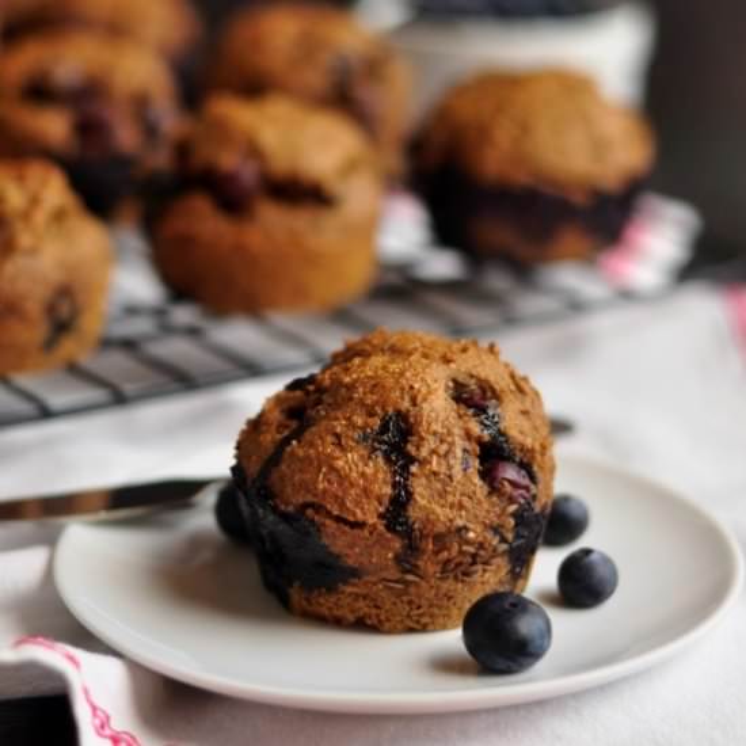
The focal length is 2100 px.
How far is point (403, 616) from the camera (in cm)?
43.7
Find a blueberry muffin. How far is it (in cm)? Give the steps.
Location: (396, 482)
Opposite edges: (255, 550), (543, 414)
Span in the image = √((543 - 255)² + (550 - 414)²) = 318 px
Actual span ≈ 6.6 cm
Distance = focal length × actual span / span in the image = 2100 × 6.6 / 318 = 43.6 cm
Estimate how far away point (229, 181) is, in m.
0.606
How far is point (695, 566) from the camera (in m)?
0.454
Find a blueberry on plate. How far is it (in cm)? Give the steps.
Location: (506, 632)
Opposite edges: (464, 628), (551, 638)
Span in the image = √((551 - 464)² + (638 - 628)²) = 88 px
Actual span ≈ 1.7 cm
Distance = focal length × actual span / span in the image = 2100 × 1.7 / 88 = 40.6 cm
